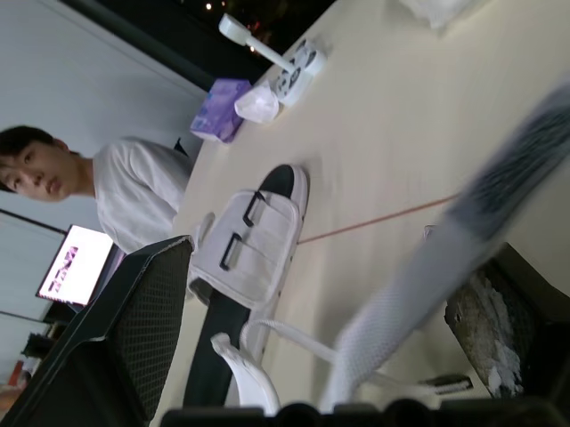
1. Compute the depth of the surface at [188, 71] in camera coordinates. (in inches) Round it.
35 in
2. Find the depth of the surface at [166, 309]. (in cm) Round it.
8 cm
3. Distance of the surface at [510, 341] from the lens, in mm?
66 mm
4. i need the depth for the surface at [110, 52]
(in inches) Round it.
36 in
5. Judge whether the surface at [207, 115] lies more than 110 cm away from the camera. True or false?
false
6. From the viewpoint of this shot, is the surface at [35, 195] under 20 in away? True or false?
false
